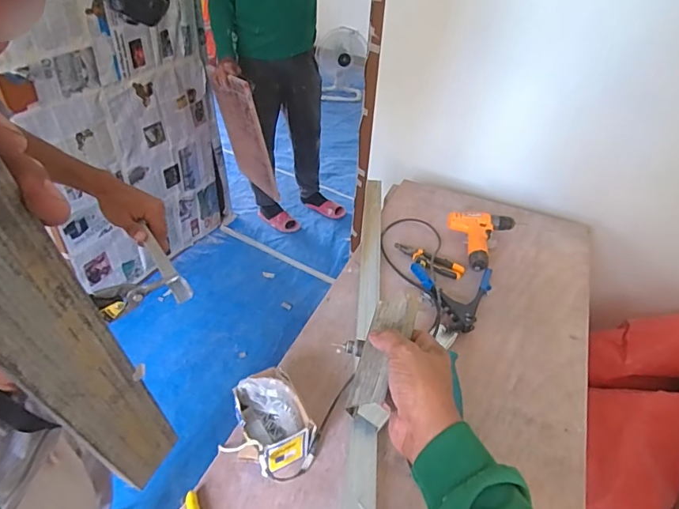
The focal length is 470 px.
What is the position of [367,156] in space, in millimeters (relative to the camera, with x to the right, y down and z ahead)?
(106, -369, 1769)

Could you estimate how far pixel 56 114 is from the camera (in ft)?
4.774

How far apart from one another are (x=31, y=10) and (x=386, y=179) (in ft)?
4.822

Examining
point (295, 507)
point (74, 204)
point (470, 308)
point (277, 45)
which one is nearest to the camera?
point (295, 507)

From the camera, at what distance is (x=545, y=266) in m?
1.250

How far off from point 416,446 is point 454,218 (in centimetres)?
97.6

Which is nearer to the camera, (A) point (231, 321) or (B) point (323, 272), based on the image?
(A) point (231, 321)

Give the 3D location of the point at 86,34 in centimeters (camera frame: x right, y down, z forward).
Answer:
(-75.8, -66.1, 142.9)

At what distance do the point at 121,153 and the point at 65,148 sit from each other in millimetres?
221

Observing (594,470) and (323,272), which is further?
(323,272)

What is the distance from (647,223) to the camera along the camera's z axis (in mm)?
1497

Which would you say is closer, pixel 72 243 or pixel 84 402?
pixel 84 402

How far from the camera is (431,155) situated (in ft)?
5.646

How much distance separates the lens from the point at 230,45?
1801 mm

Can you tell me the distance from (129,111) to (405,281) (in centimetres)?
119.4

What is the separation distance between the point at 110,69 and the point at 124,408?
153.1cm

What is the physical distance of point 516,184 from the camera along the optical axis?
5.565ft

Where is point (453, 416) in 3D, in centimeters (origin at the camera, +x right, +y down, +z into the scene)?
(9.8, 13.9, 39.9)

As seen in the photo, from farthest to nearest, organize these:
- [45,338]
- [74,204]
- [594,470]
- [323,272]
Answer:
[323,272], [74,204], [594,470], [45,338]

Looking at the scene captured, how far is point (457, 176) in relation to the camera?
174.9 centimetres

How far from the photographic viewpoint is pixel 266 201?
2.449 meters

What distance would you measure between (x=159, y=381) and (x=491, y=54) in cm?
160.4

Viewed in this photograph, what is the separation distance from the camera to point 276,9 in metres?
1.772
